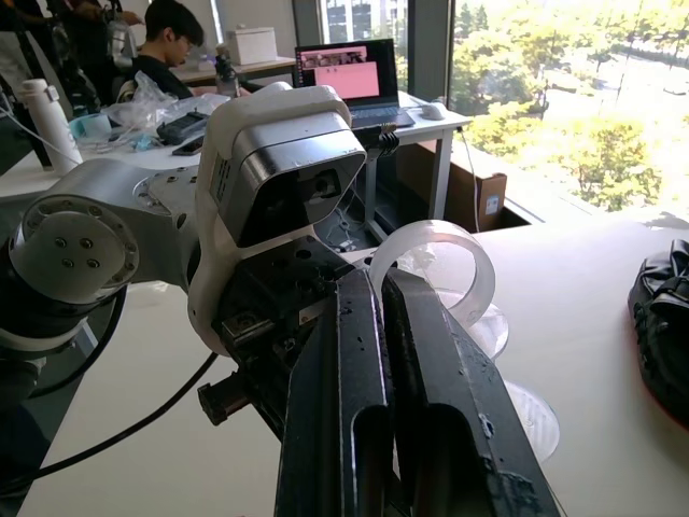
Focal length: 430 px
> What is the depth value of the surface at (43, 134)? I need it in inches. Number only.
40.0
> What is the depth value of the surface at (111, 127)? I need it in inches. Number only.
52.7
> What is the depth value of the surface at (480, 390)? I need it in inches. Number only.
2.4
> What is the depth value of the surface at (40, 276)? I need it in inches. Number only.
8.0
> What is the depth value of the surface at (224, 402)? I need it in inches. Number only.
5.5
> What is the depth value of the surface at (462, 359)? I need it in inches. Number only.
2.6
